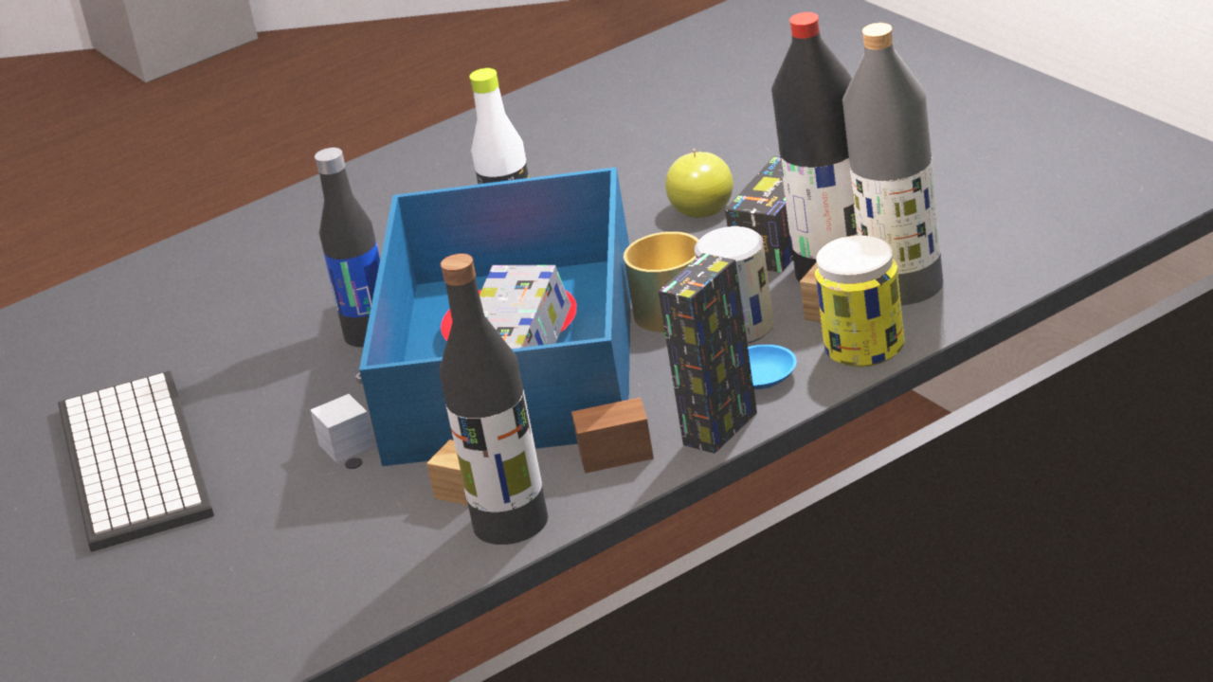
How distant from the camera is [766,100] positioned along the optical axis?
325.7 cm

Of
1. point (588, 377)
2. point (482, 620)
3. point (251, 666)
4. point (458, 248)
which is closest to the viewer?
point (251, 666)

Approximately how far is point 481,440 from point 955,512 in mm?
456

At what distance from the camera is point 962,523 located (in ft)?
7.88

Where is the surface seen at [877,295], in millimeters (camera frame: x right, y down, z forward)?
(280, -48, 2635)

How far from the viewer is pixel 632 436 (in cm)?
257.6

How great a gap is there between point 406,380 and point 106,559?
35.4 centimetres

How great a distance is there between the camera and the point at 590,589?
3.48 m

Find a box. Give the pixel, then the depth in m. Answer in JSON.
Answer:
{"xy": [708, 351], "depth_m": 2.535}

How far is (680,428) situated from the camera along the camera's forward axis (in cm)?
259.5

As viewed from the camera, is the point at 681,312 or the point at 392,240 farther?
the point at 392,240

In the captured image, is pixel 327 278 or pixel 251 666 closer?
pixel 251 666

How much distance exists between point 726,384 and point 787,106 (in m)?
0.34

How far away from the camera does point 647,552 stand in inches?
139.16

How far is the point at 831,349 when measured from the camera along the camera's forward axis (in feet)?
8.82

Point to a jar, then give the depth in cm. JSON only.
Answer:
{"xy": [859, 301], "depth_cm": 263.5}

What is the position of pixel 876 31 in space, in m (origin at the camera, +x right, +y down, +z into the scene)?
(0.281, -0.323, 2.651)

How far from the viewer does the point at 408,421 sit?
2628 mm

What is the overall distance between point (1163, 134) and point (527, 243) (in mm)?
768
